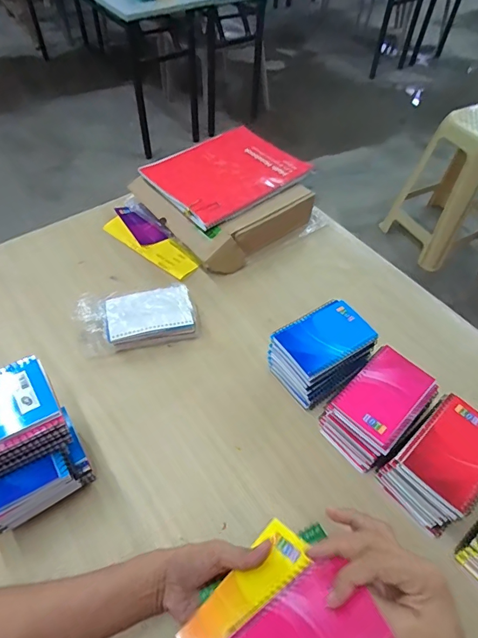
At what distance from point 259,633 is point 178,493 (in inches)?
10.23

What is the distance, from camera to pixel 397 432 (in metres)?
0.55

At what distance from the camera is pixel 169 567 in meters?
0.40

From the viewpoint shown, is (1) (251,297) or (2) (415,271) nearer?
(1) (251,297)

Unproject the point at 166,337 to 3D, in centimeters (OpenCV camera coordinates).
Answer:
(-11.9, 3.1, 71.0)

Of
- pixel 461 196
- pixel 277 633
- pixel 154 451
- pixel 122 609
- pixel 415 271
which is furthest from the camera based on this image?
pixel 415 271

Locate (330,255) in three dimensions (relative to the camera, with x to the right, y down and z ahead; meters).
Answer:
(0.178, -0.124, 0.843)

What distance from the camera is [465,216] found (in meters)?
2.14

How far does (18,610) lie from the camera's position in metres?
0.36

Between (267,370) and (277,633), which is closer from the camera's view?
(277,633)

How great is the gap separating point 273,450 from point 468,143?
6.157ft

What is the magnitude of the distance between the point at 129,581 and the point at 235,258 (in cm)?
55.3

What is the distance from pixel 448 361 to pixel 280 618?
20.05 inches

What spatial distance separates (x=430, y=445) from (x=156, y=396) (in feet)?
1.27

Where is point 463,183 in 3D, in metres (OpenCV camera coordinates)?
(1.026, -0.621, 1.980)

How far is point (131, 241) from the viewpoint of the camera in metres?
0.86

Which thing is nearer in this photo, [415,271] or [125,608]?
[125,608]

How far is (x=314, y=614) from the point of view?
318 millimetres

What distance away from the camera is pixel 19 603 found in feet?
1.18

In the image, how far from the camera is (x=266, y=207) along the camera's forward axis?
83.1 centimetres

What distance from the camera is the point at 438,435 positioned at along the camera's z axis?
53.7cm

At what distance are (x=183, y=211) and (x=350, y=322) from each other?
0.38 metres

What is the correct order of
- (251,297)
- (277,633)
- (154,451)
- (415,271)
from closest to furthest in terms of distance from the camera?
(277,633) → (154,451) → (251,297) → (415,271)
